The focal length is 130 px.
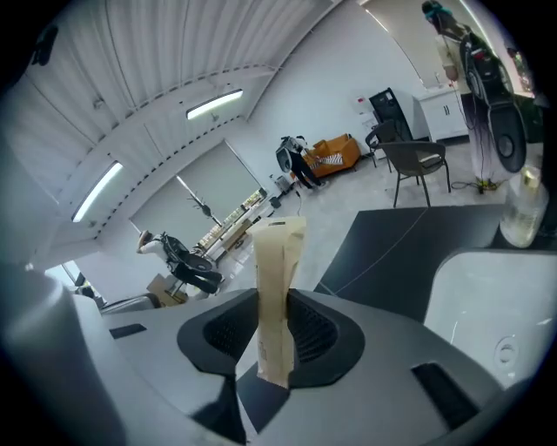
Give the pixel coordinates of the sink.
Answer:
(493, 296)

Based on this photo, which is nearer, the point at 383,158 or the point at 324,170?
the point at 383,158

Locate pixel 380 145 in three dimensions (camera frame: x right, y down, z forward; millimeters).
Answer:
(844, -633, 808)

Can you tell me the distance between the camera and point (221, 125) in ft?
10.50

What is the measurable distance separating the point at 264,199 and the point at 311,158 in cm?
171.4

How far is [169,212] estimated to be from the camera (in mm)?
2923

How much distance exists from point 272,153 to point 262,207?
187.1cm

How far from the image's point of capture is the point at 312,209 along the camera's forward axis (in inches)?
88.18

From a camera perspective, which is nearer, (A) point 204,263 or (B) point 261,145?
(A) point 204,263

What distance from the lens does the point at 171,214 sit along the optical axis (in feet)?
9.68

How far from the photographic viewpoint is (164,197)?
2838 millimetres

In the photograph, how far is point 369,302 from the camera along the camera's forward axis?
0.16 m

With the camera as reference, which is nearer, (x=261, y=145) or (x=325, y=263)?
(x=325, y=263)

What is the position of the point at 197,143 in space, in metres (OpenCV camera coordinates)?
(-2.165, -2.231, 2.988)

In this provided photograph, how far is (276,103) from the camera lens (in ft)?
8.53

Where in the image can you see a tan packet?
(279, 260)

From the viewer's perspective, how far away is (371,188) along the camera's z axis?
5.080 feet

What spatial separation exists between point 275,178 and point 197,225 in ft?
9.01

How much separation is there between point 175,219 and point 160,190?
2.951 ft
